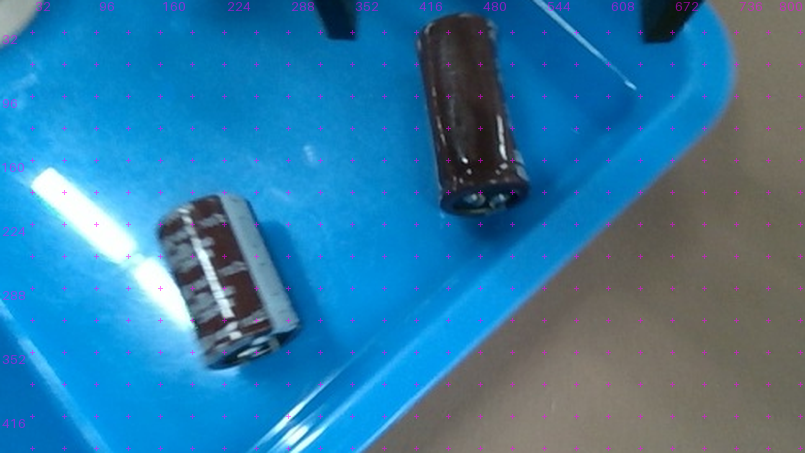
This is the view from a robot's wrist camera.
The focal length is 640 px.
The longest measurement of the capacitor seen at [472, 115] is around 0.066 meters.
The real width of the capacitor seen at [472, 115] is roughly 0.024 meters.
